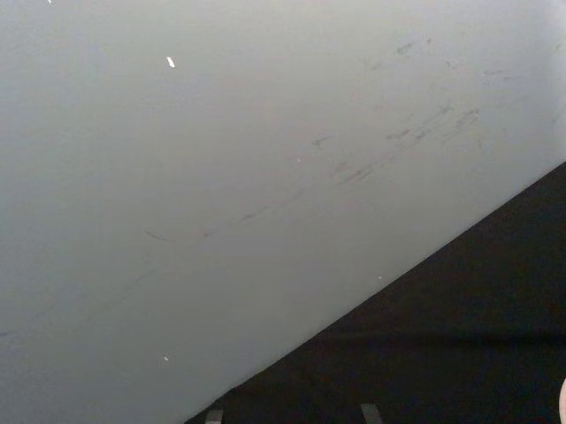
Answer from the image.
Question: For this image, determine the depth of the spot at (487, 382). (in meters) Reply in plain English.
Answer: Roughly 0.293 metres.

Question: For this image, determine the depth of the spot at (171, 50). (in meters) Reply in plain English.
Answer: Roughly 0.348 metres.

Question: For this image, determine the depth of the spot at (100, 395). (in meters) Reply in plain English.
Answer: Roughly 0.374 metres.

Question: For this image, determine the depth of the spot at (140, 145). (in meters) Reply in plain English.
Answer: Roughly 0.350 metres.

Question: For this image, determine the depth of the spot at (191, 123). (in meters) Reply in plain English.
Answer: Roughly 0.364 metres.

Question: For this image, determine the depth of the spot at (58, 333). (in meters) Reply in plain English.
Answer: Roughly 0.350 metres.

